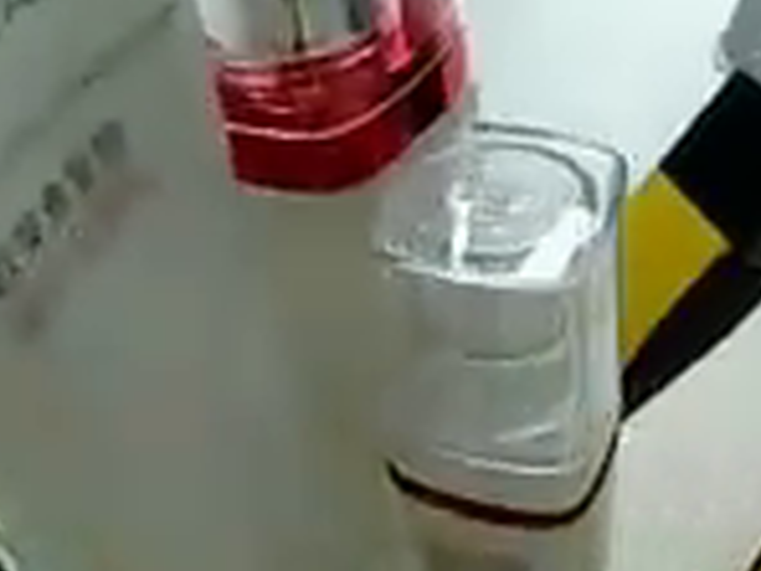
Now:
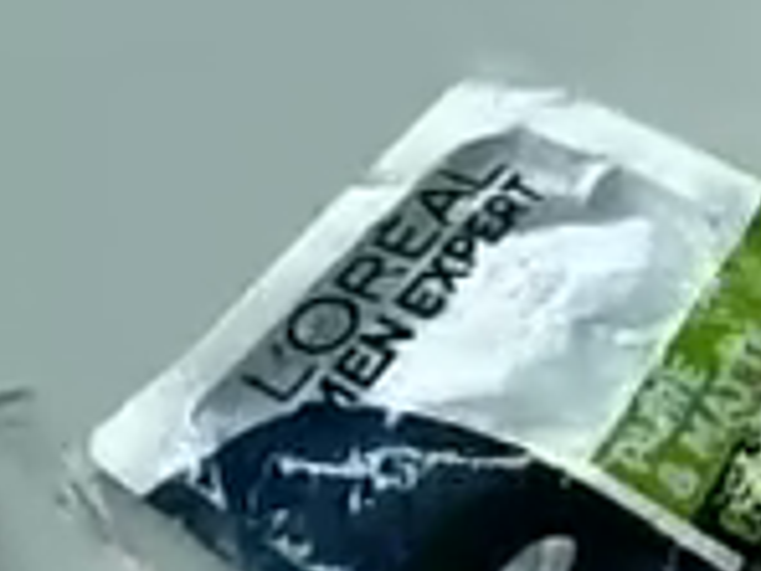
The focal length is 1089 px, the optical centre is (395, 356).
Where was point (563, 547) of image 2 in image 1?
out of view
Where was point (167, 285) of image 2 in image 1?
out of view
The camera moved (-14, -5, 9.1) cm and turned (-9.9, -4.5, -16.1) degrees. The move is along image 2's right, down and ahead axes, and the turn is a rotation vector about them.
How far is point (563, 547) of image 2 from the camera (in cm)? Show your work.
Same point in image 1: out of view, so can't triangulate
Depth: about 15.4 cm
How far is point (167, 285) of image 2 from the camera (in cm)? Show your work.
Same point in image 1: out of view, so can't triangulate
Depth: about 18.4 cm
